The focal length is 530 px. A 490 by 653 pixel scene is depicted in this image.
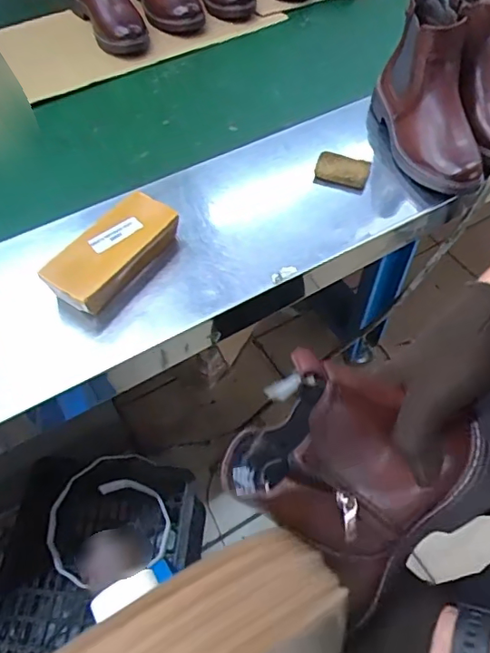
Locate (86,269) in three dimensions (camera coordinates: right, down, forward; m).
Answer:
(-0.168, -0.060, 0.558)

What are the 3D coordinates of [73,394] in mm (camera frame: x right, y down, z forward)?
(-174, 70, 535)

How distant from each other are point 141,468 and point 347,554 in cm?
70.1

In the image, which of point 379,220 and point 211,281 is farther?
point 379,220

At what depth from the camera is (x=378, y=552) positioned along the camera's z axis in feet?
1.153

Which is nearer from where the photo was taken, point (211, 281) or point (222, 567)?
point (222, 567)

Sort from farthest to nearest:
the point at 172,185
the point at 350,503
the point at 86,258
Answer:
the point at 172,185
the point at 86,258
the point at 350,503

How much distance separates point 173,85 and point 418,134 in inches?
15.88

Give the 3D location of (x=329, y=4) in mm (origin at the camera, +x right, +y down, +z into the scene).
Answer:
(162, -615, 1004)

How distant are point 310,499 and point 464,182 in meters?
0.491

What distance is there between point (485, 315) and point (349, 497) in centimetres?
13.9

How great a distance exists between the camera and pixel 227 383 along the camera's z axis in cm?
132.2

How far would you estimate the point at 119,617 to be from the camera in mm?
258

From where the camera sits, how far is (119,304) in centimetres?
57.8

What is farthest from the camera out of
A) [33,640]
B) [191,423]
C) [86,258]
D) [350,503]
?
[191,423]

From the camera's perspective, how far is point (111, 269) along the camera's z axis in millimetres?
566

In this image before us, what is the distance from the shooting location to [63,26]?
2.976 feet

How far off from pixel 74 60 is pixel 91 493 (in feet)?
2.473

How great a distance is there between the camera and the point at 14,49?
856mm

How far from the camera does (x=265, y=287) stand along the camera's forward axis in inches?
23.53

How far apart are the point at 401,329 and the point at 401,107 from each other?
2.765 ft

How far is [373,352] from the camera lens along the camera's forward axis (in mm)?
1390
